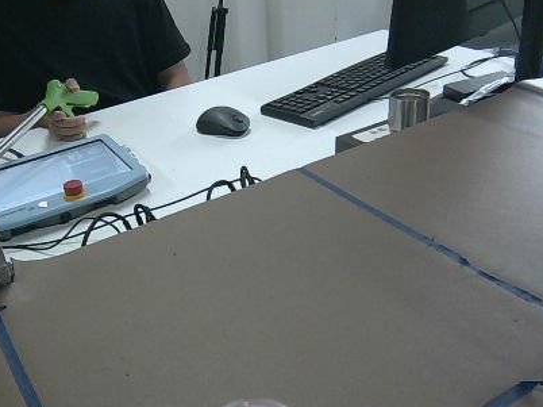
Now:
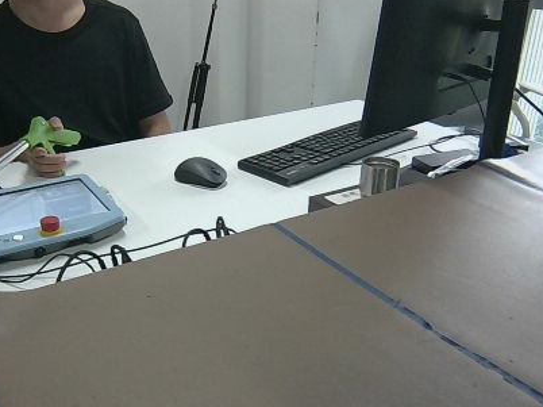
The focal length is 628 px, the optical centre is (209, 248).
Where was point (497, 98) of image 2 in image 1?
[532, 13]
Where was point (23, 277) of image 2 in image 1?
[50, 244]
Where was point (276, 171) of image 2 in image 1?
[300, 113]
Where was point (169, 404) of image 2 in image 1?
[199, 361]
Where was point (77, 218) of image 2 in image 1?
[100, 180]
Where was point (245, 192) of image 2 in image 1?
[269, 138]
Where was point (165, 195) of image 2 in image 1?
[188, 148]
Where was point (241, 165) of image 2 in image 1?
[264, 110]
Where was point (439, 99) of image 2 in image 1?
[470, 20]
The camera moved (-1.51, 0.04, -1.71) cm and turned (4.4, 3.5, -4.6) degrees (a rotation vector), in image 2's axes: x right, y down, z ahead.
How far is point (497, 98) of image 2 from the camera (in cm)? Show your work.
Same point in image 1: (532, 13)
Lens distortion: small
Corrected for the turn = (532, 13) rotated by (-4.4, -3.5, 4.6) degrees = (493, 96)
Disparity in x = 493 - 497 = -4 px, too small to triangulate
Depth ≈ 111.5 cm
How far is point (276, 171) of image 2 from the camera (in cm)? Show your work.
Same point in image 1: (300, 113)
Lens distortion: small
Corrected for the turn = (300, 113) rotated by (-4.4, -3.5, 4.6) degrees = (269, 170)
Disparity in x = 269 - 276 = -7 px, too small to triangulate
Depth ≈ 121.5 cm
